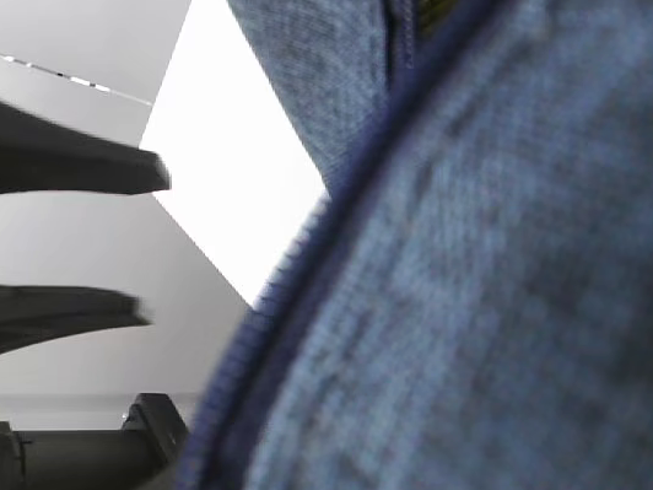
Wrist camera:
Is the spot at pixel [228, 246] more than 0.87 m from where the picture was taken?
No.
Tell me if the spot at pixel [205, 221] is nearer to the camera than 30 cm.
No.
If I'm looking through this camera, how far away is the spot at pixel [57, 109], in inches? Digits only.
32.4
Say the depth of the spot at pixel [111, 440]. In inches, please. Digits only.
17.8
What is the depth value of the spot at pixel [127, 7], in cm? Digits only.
72.2
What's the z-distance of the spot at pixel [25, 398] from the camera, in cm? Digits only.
81.3
